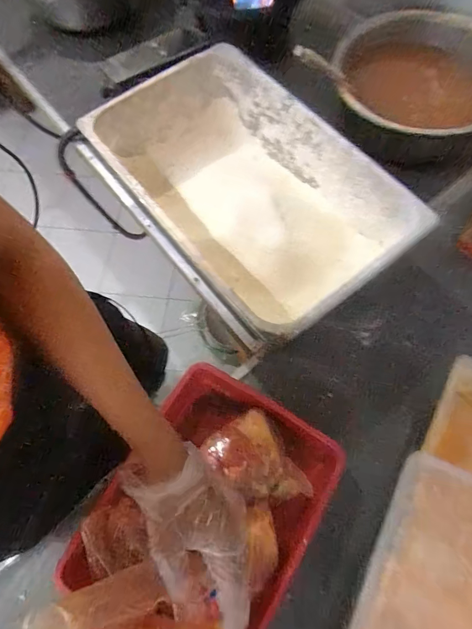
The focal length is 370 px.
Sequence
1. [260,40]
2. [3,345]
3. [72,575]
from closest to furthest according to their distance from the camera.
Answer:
[3,345], [72,575], [260,40]

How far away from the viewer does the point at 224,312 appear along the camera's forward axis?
657 millimetres

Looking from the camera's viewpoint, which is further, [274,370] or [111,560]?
[274,370]

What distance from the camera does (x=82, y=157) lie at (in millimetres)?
817

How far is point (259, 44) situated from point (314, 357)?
86.5cm

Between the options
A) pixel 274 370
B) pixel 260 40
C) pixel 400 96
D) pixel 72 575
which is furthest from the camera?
pixel 260 40

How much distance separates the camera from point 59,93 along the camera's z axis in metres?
0.980

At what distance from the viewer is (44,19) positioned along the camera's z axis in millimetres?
911

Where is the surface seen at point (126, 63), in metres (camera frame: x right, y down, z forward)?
(-0.247, -0.569, 0.837)

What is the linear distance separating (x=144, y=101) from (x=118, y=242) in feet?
3.074

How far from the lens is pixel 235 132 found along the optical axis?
0.788 meters

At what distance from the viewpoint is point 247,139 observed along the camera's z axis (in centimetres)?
77.9

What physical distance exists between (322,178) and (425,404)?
17.52 inches

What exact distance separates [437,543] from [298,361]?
302 millimetres

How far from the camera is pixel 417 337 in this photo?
25.62 inches

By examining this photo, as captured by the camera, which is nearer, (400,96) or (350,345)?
(350,345)

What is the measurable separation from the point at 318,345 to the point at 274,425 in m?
0.159

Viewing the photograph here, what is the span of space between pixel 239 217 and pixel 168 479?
526 mm

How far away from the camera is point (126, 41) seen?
888mm

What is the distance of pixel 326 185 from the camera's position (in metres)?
0.690

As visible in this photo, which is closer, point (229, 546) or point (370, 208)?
point (229, 546)

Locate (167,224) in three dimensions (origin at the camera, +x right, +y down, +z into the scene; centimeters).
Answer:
(-10.1, -13.4, 54.8)

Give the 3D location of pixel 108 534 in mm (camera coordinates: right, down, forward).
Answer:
(-173, 297, 500)
